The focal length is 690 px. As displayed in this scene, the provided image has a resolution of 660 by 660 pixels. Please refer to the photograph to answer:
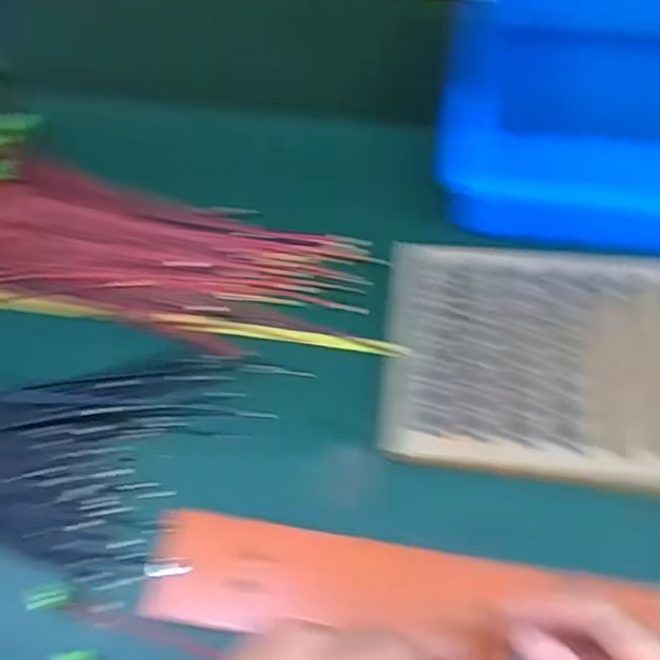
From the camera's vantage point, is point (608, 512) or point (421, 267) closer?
point (608, 512)

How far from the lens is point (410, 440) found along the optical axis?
0.463m

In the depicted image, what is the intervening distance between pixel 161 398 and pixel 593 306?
33.1 centimetres

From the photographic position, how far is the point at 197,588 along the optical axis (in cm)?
43.5

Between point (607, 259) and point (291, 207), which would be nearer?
point (607, 259)

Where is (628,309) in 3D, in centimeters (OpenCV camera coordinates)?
(21.9, -1.5, 50.3)

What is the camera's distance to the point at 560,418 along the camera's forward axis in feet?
1.537

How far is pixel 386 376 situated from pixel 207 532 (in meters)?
0.166

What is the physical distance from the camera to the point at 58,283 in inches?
23.02

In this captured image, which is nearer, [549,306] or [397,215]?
[549,306]

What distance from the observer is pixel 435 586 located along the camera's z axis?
0.424 meters

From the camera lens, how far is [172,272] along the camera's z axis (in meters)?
0.579

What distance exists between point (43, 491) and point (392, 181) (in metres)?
0.482

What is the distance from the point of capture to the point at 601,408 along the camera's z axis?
1.546ft

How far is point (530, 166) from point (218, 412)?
397 mm

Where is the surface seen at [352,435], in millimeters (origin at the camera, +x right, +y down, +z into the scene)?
(16, 75, 487)

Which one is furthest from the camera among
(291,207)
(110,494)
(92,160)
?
(291,207)

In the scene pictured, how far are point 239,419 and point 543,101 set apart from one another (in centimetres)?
43.1

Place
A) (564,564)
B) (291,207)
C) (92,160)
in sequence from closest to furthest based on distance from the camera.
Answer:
(564,564)
(92,160)
(291,207)

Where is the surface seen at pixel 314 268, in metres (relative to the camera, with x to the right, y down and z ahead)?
(-0.013, -0.051, 0.571)

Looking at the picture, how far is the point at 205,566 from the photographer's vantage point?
44.6 cm

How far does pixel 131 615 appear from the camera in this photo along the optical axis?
43.7 cm

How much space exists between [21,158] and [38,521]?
0.341 metres
